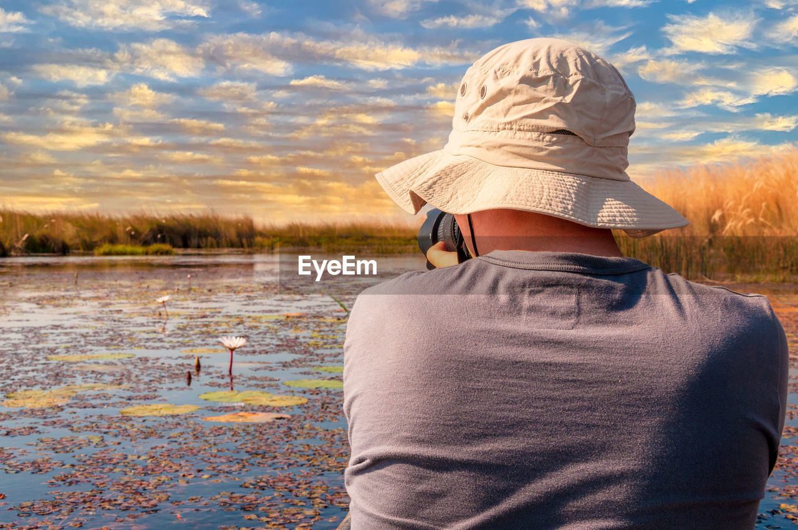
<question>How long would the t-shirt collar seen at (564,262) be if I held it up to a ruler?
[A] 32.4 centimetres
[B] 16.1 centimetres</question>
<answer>B</answer>
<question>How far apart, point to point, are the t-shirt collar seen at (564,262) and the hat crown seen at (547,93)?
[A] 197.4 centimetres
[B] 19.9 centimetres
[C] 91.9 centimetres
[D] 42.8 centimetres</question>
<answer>B</answer>
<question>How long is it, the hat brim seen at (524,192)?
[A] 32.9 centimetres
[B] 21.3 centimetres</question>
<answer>A</answer>
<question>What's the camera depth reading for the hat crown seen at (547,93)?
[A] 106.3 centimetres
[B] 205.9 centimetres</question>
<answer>A</answer>
